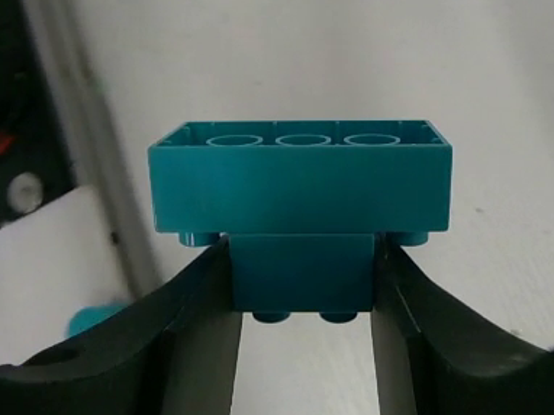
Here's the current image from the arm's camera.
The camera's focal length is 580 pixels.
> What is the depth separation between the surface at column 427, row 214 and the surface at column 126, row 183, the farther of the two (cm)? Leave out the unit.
30.4
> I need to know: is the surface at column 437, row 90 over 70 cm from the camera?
nope
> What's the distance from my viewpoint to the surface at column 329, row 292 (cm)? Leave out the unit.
12.9
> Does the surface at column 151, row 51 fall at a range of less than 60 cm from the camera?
yep
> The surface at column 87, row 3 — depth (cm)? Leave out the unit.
44.5
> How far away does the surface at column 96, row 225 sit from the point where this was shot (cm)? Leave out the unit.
43.4
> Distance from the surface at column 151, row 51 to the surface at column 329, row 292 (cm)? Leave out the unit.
33.4
